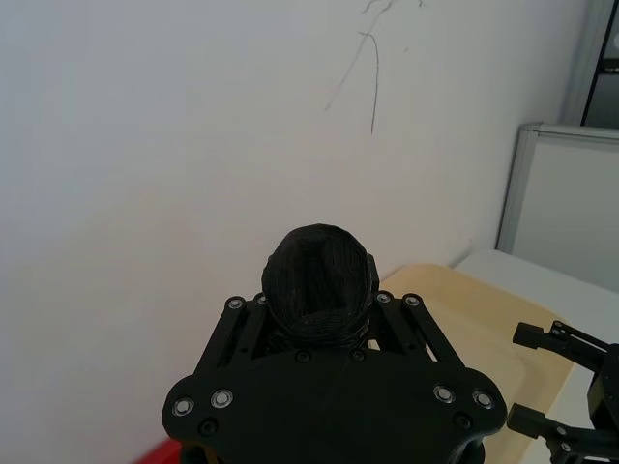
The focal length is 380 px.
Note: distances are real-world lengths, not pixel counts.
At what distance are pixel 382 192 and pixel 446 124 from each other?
0.568 feet

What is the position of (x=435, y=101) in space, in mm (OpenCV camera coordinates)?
(183, -189, 544)

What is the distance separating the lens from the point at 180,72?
0.275m

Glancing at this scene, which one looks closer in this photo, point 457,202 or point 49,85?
point 49,85

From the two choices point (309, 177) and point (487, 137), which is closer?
point (309, 177)

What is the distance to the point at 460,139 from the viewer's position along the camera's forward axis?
2.098 ft

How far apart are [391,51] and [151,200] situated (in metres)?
0.320

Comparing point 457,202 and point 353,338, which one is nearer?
point 353,338

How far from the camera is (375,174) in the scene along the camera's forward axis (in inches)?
19.50

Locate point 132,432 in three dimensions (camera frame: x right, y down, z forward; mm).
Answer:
(-158, 179, 338)

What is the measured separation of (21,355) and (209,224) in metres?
0.162

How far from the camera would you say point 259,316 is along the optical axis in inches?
5.78

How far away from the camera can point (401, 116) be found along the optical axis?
496mm

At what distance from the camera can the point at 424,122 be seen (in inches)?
21.23

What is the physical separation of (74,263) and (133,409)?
15.0 cm

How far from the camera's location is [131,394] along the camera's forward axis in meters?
0.326

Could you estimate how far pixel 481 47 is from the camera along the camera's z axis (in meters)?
0.587

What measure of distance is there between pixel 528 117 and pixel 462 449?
935 mm

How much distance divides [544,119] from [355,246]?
3.301ft

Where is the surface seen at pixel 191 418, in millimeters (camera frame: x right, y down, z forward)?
(-31, 49, 101)

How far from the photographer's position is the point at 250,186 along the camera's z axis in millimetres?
356

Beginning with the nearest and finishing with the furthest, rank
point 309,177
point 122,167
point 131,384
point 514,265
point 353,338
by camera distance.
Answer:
point 353,338
point 122,167
point 131,384
point 309,177
point 514,265

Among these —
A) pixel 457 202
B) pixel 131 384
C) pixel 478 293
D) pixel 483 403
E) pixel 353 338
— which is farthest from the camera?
pixel 457 202
